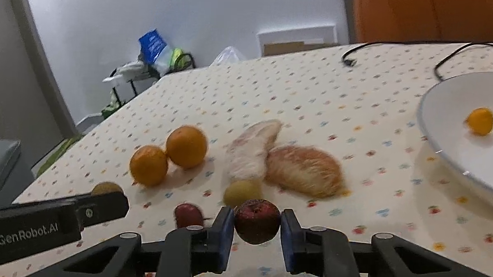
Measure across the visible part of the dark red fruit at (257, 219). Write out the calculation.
Actual size ≈ 2.0 cm
Edges: (257, 199), (257, 244)
Size in the image = 244 − 199 = 45 px
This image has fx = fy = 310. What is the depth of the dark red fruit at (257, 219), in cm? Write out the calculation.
Depth = focal length × actual size / size in the image = 310 × 2.0 / 45 = 13.8 cm
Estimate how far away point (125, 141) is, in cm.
38.1
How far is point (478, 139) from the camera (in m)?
0.22
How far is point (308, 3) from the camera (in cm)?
155.7
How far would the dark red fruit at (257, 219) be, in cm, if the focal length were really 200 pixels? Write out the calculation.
Depth = focal length × actual size / size in the image = 200 × 2.0 / 45 = 8.9 cm
